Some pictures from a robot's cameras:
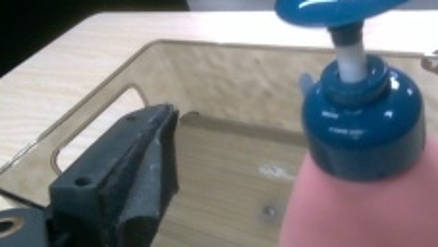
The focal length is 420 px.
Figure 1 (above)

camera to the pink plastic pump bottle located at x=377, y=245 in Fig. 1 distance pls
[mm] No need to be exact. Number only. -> 124
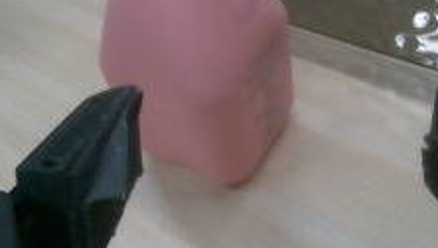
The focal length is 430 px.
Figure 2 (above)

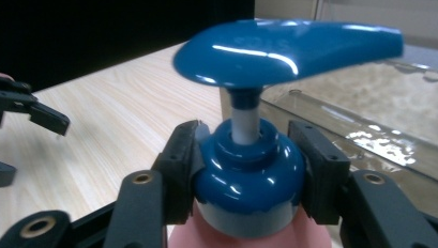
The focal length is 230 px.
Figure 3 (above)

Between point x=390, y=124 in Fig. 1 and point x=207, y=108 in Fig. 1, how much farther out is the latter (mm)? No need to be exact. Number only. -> 259
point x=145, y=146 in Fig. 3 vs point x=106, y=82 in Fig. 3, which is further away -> point x=106, y=82 in Fig. 3
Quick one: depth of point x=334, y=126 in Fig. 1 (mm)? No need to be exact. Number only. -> 117
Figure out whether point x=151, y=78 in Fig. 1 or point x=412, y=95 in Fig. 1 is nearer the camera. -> point x=412, y=95 in Fig. 1
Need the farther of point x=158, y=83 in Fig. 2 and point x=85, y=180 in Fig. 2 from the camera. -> point x=158, y=83 in Fig. 2
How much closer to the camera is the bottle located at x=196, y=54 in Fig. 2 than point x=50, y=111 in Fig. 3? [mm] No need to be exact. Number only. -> 106
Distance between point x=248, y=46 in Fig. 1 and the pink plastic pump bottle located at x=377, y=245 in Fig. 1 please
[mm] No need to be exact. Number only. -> 193
